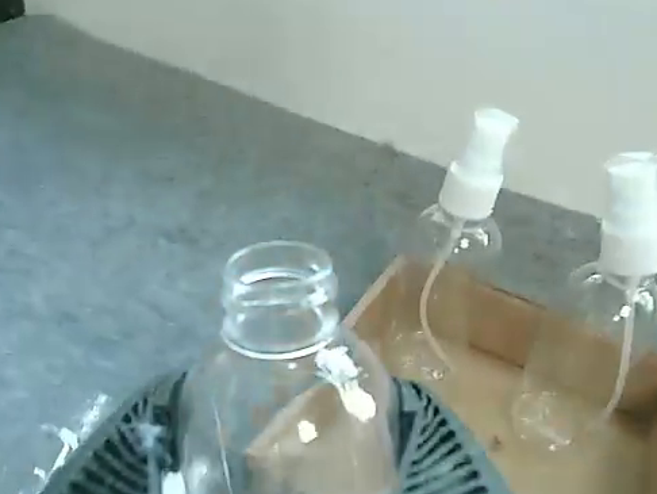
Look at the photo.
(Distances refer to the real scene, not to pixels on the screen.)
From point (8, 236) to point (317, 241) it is 7.5 in.
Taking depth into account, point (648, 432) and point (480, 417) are 3.1 in apart.
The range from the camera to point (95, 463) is 3.5 in.
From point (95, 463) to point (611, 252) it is 7.6 in.
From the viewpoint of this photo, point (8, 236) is 14.5 in away.
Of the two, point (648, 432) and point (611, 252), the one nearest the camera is point (611, 252).
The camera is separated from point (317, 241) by 15.5 in.
